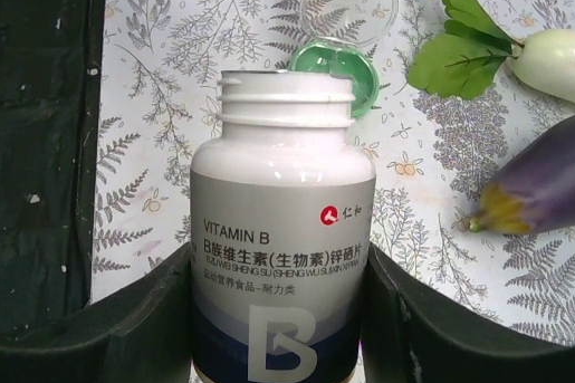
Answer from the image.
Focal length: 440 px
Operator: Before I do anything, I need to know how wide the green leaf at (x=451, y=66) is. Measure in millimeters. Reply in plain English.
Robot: For the green leaf at (x=451, y=66), the width is 73 mm.
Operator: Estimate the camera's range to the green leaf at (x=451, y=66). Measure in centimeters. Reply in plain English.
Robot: Along the camera's viewing axis, the green leaf at (x=451, y=66) is 38.3 cm out.
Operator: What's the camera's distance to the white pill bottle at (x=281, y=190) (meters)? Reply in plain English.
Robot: From where the picture was taken, the white pill bottle at (x=281, y=190) is about 0.098 m away.
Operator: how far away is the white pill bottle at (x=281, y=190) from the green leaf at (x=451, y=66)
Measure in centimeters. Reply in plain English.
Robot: Taking depth into account, the green leaf at (x=451, y=66) and the white pill bottle at (x=281, y=190) are 34.0 cm apart.
